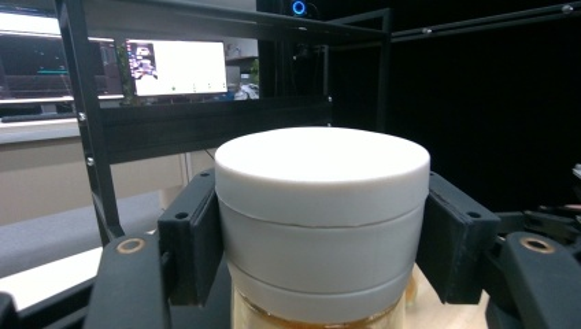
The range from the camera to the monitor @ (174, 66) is 70.1 inches.
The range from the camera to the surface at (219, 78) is 77.3 inches.
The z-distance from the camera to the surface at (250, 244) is 2.9 inches.
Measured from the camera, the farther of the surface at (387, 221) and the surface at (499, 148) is the surface at (499, 148).
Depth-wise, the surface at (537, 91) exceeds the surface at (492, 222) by 29.4 inches.
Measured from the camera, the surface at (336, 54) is 50.1 inches away.
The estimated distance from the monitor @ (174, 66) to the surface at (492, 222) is 77.1 inches.
